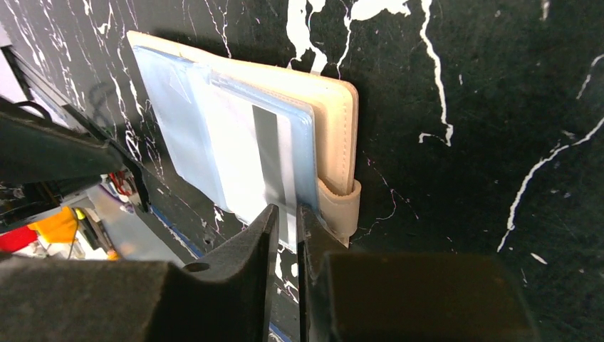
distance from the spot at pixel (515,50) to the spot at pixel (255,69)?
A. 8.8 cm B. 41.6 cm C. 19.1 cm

A. 8.8 cm

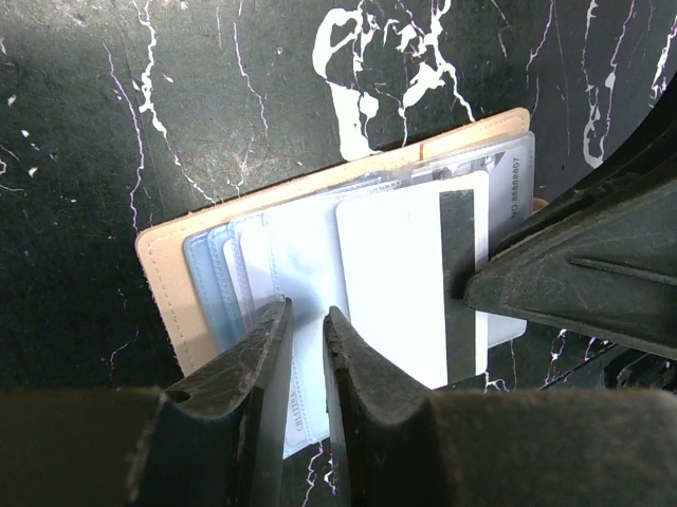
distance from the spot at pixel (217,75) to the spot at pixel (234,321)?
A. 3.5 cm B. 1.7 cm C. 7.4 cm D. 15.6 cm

C. 7.4 cm

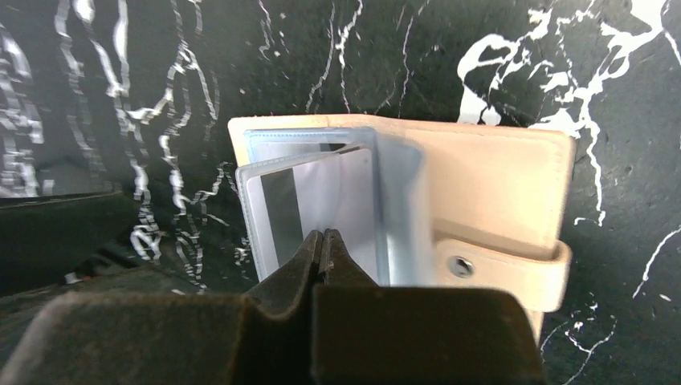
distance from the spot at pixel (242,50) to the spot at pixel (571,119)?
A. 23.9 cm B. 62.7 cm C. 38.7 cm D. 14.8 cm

D. 14.8 cm

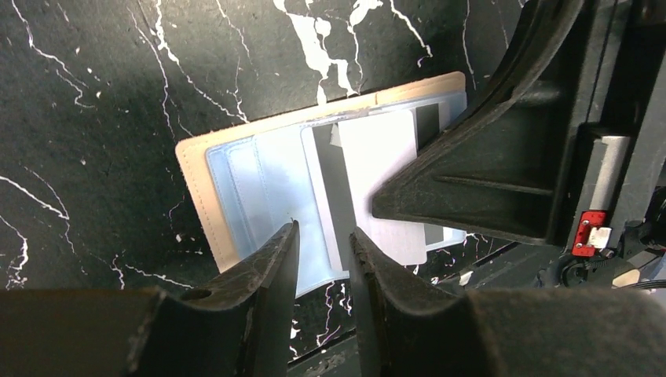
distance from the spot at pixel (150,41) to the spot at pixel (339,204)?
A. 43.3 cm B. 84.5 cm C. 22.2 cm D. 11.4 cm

D. 11.4 cm

